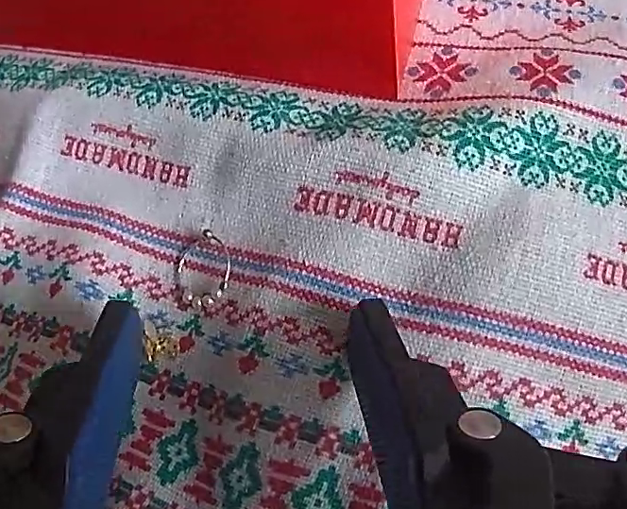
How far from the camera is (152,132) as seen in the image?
153 millimetres

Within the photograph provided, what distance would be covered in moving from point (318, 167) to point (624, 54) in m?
0.092

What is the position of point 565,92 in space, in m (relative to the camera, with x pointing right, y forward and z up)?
(0.066, 0.135, 0.039)

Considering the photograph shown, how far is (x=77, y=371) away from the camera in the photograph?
91 mm

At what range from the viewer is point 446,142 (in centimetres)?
13.6

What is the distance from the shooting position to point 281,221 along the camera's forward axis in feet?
0.466

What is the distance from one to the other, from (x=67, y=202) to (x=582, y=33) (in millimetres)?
156

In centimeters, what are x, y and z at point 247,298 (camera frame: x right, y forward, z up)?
(-1.6, 13.8, -1.1)

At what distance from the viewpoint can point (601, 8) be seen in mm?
151

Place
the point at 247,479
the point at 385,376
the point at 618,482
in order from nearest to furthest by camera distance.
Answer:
the point at 618,482, the point at 385,376, the point at 247,479

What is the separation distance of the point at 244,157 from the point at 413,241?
0.048 metres

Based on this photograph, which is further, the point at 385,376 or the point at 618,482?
the point at 385,376

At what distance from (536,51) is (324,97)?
0.201ft

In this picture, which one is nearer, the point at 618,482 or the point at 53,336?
the point at 618,482

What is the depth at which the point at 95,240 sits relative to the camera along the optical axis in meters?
0.147

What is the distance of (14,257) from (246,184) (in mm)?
69

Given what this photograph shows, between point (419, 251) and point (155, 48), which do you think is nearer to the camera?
point (419, 251)

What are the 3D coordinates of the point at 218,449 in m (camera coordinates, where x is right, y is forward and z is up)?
(-0.020, 0.125, -0.044)

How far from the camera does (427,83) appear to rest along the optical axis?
5.98 inches

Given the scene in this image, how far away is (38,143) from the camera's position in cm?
15.7

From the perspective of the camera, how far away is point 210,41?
14.8cm

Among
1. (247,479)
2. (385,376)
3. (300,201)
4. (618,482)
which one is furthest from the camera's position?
(300,201)

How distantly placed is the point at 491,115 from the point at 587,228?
1.44 inches
